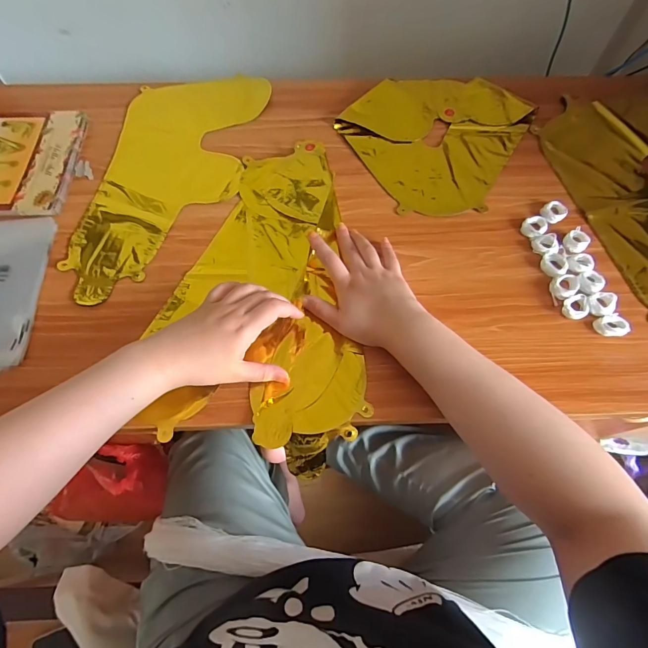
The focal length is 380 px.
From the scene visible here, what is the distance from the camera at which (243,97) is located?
59.5 cm

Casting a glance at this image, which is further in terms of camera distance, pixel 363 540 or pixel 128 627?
pixel 363 540

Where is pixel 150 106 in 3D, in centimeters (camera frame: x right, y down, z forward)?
(-26.4, -33.3, 58.5)

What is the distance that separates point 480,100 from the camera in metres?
0.58

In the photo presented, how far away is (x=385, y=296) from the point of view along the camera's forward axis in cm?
40.6

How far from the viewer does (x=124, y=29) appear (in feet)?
2.28

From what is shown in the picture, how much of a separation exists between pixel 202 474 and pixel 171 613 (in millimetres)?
166

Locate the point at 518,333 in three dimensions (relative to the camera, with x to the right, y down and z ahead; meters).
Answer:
(0.222, 0.010, 0.435)

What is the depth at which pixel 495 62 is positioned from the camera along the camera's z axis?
2.359 ft

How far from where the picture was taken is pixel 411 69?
0.77 metres

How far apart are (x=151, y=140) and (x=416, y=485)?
637 mm

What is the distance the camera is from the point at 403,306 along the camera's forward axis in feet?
1.29

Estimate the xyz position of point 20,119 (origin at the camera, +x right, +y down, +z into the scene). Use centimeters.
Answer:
(-44.2, -29.7, 55.7)

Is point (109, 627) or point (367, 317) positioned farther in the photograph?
point (109, 627)

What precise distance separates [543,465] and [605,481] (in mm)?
43

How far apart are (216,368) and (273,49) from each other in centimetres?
70.5

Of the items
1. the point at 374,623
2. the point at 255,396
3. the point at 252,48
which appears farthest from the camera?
the point at 252,48

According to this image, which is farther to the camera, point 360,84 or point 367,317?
point 360,84

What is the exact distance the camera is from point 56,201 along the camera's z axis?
1.648ft

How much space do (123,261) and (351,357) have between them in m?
0.30

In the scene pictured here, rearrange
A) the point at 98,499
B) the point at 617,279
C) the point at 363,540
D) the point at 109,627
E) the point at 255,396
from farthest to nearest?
the point at 363,540, the point at 98,499, the point at 109,627, the point at 617,279, the point at 255,396

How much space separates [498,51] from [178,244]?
2.244 feet

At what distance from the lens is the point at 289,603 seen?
1.194 feet
